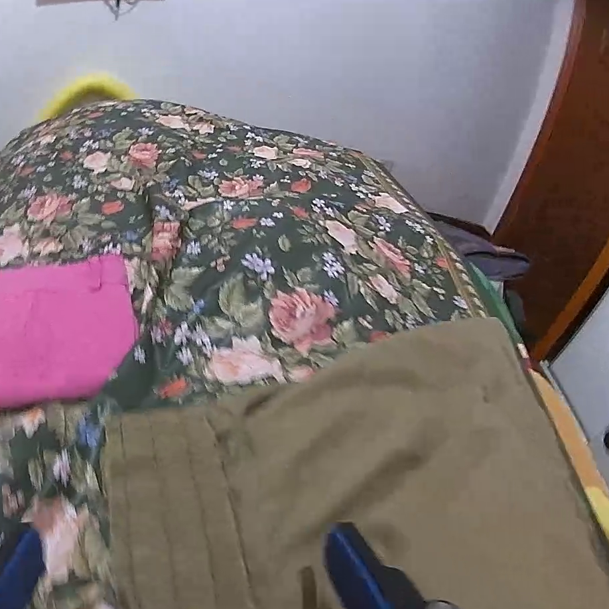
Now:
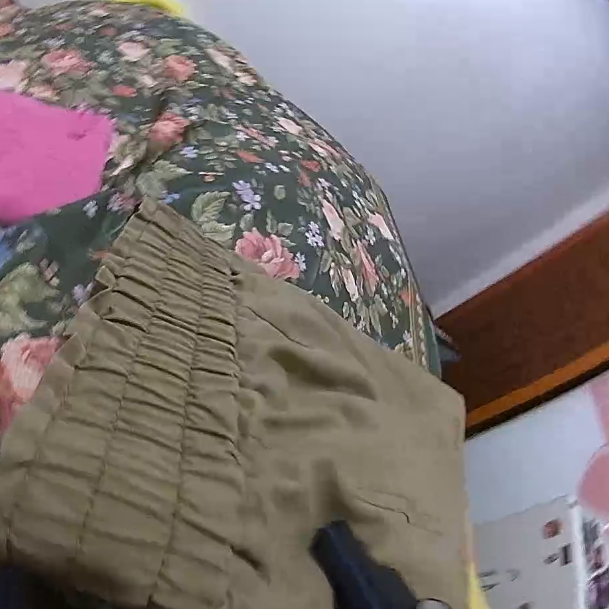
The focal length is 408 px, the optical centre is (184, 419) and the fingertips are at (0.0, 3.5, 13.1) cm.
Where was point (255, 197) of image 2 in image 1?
[266, 262]
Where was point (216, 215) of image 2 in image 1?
[242, 299]
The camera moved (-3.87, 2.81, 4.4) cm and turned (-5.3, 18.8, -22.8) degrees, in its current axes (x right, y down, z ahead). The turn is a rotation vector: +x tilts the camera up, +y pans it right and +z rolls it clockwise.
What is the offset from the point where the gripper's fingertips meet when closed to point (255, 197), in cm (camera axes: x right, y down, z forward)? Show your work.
Same point in image 1: (266, 262)
Lens distortion: noticeable, but triangulation still works here
With the camera's turn undone = (266, 262) rotated by (5.3, -18.8, 22.8) degrees = (197, 243)
Parallax in x = 197 - 255 = -58 px
Pixels from centre = 197 - 184 = 13 px
Depth = (focal length · move right - pixels from centre · move ahead) / parallax = (408 · (-3.87) - 13 · 4.4) / (-58) = (-1578.96 - 57.2) / (-58) = -1636.16 / (-58) = 28.2 cm
Right of the camera ≈ 5.6 cm
Down from the camera ≈ -17.4 cm
From the fingertips = (right, down, depth) - fingertips = (5.6, -17.4, 28.2) - (0.0, 3.5, 13.1) = (5.6, -20.9, 15.1) cm
If I closed now, would that point be between the fingertips? no
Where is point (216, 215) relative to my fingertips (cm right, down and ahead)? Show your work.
Same point in image 1: (242, 299)
Lens distortion: noticeable, but triangulation still works here
With the camera's turn undone = (242, 299) rotated by (5.3, -18.8, 22.8) degrees = (161, 265)
Parallax in x = 161 - 216 = -55 px
Pixels from centre = 161 - 184 = -23 px
Depth = (focal length · move right - pixels from centre · move ahead) / parallax = (408 · (-3.87) - (-23) · 4.4) / (-55) = (-1578.96 - (-101.2)) / (-55) = -1477.76 / (-55) = 26.9 cm
Right of the camera ≈ 2.3 cm
Down from the camera ≈ -14.8 cm
From the fingertips = (right, down, depth) - fingertips = (2.3, -14.8, 26.9) - (0.0, 3.5, 13.1) = (2.3, -18.3, 13.8) cm
If I closed now, would that point be between the fingertips? no
